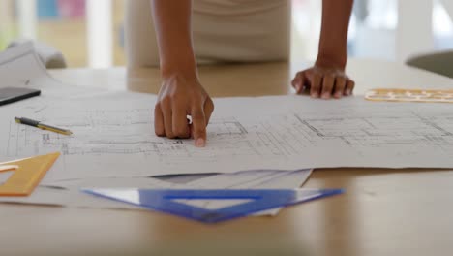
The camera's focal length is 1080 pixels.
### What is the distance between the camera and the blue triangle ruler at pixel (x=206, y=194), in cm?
119.7 cm from the camera.

